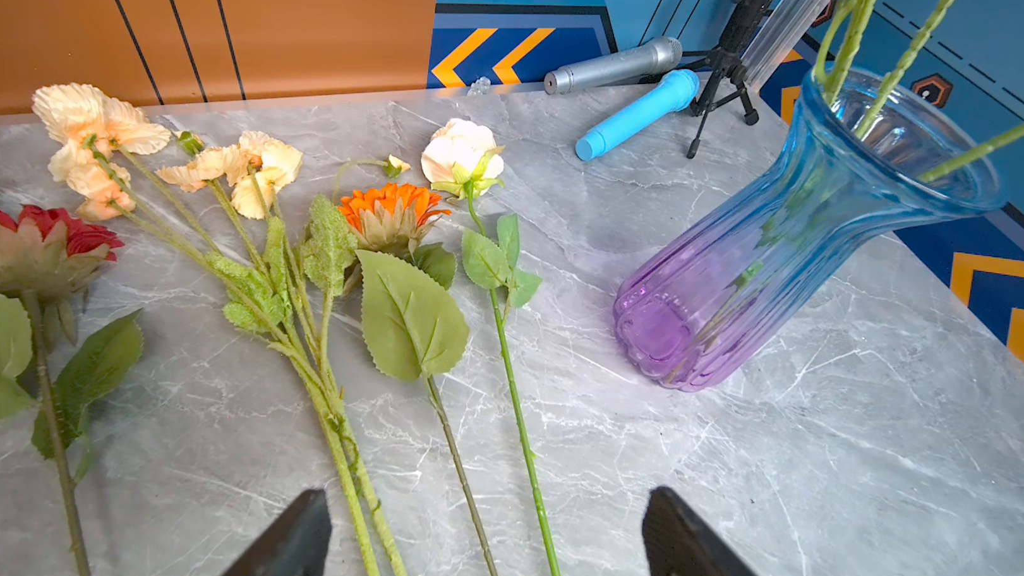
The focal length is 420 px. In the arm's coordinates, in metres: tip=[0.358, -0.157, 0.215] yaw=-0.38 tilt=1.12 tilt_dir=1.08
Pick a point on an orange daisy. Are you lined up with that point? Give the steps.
Orange daisy: pixel (391, 212)
Going straight down, the gripper lands at: (413, 569)
Gap right in the image ≈ -0.043 m
Gap up in the image ≈ 0.196 m
Image right, in the arm's axes = (cos(yaw), sin(yaw)) = (cos(-0.38), sin(-0.38)) = (0.929, -0.371)
Image up, in the arm's axes = (-sin(yaw), cos(yaw)) = (0.371, 0.929)
Move = gap right · image right + gap up · image up = -0.043 · (0.929, -0.371) + 0.196 · (0.371, 0.929) = (0.033, 0.198) m
Goal = tip + move = (0.358, -0.157) + (0.033, 0.198) = (0.391, 0.041) m
Length of the move = √(0.033² + 0.198²) = 0.201 m
Lined up (within 0.02 m)? 0.201 ≥ 0.02, so no
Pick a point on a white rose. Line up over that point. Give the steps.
White rose: pixel (461, 151)
Going straight down, the gripper lands at: (413, 569)
Gap right in the image ≈ 0.006 m
Gap up in the image ≈ 0.294 m
Image right, in the arm's axes = (cos(yaw), sin(yaw)) = (cos(-0.38), sin(-0.38)) = (0.929, -0.371)
Image up, in the arm's axes = (-sin(yaw), cos(yaw)) = (0.371, 0.929)
Move = gap right · image right + gap up · image up = 0.006 · (0.929, -0.371) + 0.294 · (0.371, 0.929) = (0.115, 0.271) m
Goal = tip + move = (0.358, -0.157) + (0.115, 0.271) = (0.473, 0.114) m
Length of the move = √(0.115² + 0.271²) = 0.294 m
Lined up before moving (within 0.02 m)? 0.294 ≥ 0.02, so no
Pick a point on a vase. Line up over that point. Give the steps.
Vase: pixel (750, 278)
Going straight down, the gripper lands at: (413, 569)
Gap right in the image ≈ 0.185 m
Gap up in the image ≈ 0.140 m
Image right, in the arm's axes = (cos(yaw), sin(yaw)) = (cos(-0.38), sin(-0.38)) = (0.929, -0.371)
Image up, in the arm's axes = (-sin(yaw), cos(yaw)) = (0.371, 0.929)
Move = gap right · image right + gap up · image up = 0.185 · (0.929, -0.371) + 0.140 · (0.371, 0.929) = (0.224, 0.061) m
Goal = tip + move = (0.358, -0.157) + (0.224, 0.061) = (0.582, -0.096) m
Length of the move = √(0.224² + 0.061²) = 0.232 m
Lined up before moving (within 0.02 m)? 0.232 ≥ 0.02, so no
